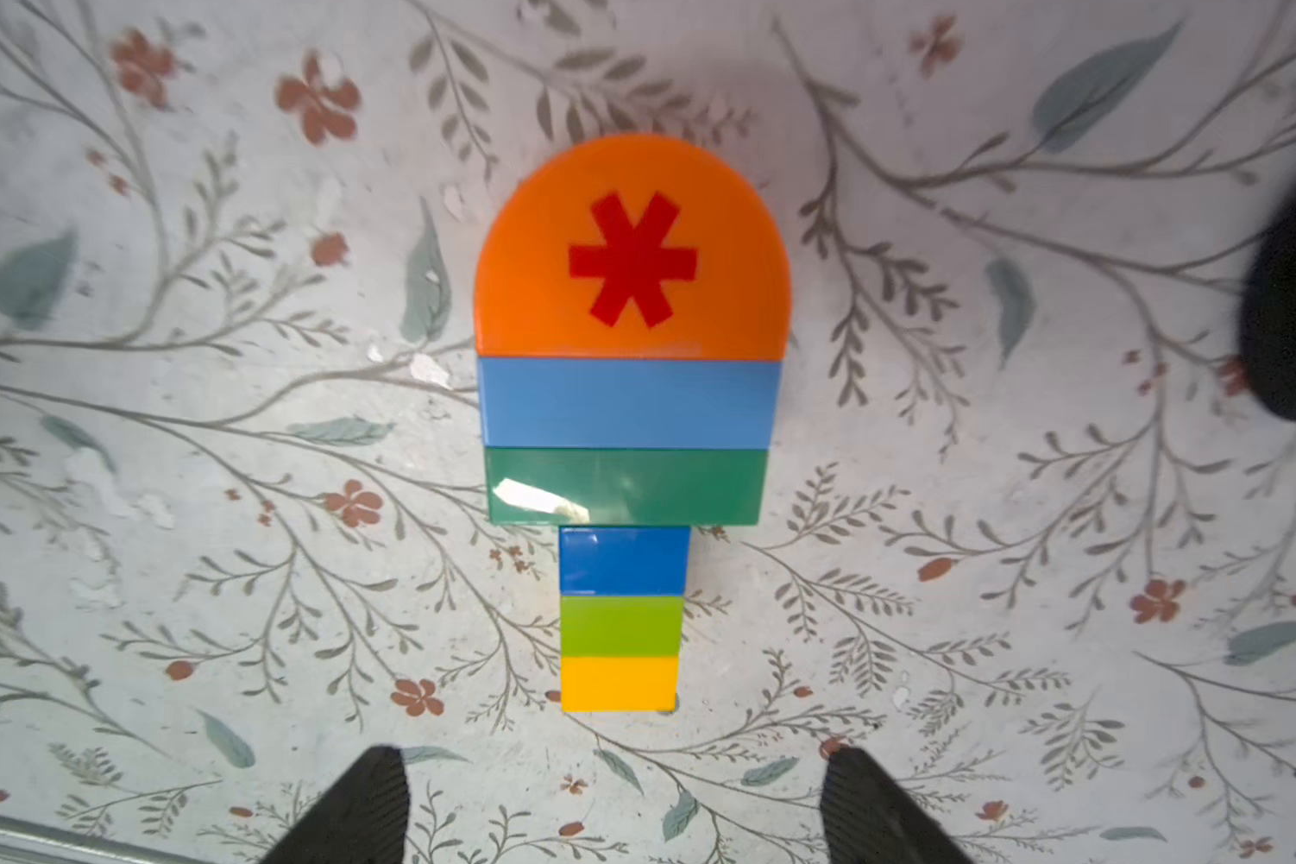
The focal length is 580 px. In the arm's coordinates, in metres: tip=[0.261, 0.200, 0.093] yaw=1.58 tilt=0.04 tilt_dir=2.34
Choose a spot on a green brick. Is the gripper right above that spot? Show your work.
Green brick: at (633, 488)
Spot straight below the gripper: (610, 577)
Gap right in the picture ≈ 0.005 m
Gap up in the picture ≈ 0.026 m
Picture right, in the arm's axes = (cos(yaw), sin(yaw)) = (cos(1.58), sin(1.58)) = (-0.009, 1.000)
Picture up, in the arm's axes = (-sin(yaw), cos(yaw)) = (-1.000, -0.009)
Move = gap right × picture right + gap up × picture up = 0.005 × (-0.009, 1.000) + 0.026 × (-1.000, -0.009) = (-0.026, 0.005) m
Target = tip + move = (0.261, 0.200) + (-0.026, 0.005) = (0.235, 0.205) m
Length of the move = √((-0.026)² + 0.005²) = 0.026 m
Lined up (within 0.02 m)? 0.026 ≥ 0.02, so no
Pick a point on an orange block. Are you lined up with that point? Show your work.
Orange block: at (720, 316)
Spot straight below the gripper: (610, 577)
Gap right in the picture ≈ 0.021 m
Gap up in the picture ≈ 0.061 m
Picture right, in the arm's axes = (cos(yaw), sin(yaw)) = (cos(1.58), sin(1.58)) = (-0.009, 1.000)
Picture up, in the arm's axes = (-sin(yaw), cos(yaw)) = (-1.000, -0.009)
Move = gap right × picture right + gap up × picture up = 0.021 × (-0.009, 1.000) + 0.061 × (-1.000, -0.009) = (-0.061, 0.020) m
Target = tip + move = (0.261, 0.200) + (-0.061, 0.020) = (0.200, 0.220) m
Length of the move = √((-0.061)² + 0.020²) = 0.064 m
Lined up (within 0.02 m)? 0.064 ≥ 0.02, so no
